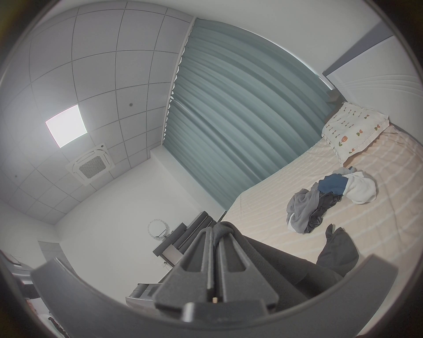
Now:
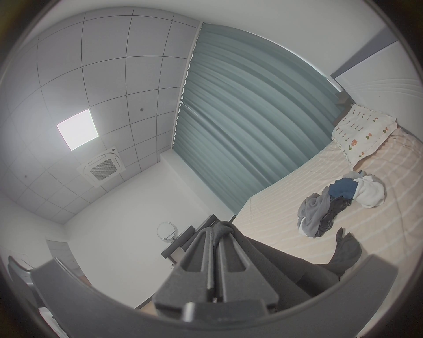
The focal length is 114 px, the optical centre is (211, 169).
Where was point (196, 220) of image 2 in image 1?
[187, 217]
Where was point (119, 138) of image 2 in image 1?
[108, 134]
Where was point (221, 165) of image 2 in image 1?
[211, 162]
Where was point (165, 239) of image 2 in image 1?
[157, 237]
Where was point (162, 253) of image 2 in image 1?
[153, 251]
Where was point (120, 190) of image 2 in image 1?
[110, 188]
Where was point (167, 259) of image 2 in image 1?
[158, 257]
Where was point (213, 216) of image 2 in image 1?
[204, 212]
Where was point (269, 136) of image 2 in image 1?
[259, 132]
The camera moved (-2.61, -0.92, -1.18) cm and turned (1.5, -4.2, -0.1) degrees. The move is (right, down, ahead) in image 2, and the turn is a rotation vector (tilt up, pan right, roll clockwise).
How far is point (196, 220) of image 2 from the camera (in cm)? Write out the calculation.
Match in image 1: (187, 217)
Lens distortion: small
Corrected for the turn = (187, 217) rotated by (-1.5, 4.2, 0.1) degrees = (195, 220)
Parallax in x = 195 − 196 = -1 px, too small to triangulate
Estimated depth ≈ 305.1 cm
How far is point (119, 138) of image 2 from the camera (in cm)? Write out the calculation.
Match in image 1: (108, 134)
Lens distortion: too large to triangulate
Estimated depth ≈ 184.3 cm
